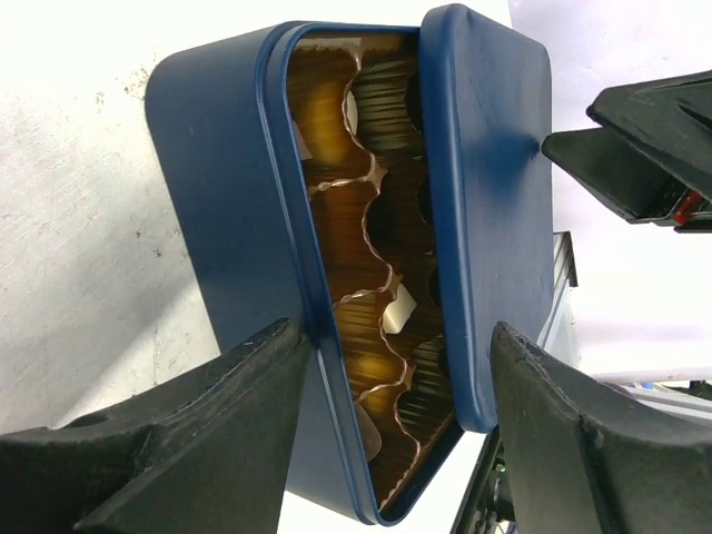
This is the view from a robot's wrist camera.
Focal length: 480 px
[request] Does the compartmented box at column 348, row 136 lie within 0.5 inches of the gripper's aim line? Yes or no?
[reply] no
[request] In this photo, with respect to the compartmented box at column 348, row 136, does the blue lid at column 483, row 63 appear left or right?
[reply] right
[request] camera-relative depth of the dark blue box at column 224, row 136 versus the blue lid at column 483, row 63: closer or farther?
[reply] closer
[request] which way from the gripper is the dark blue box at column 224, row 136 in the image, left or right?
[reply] left
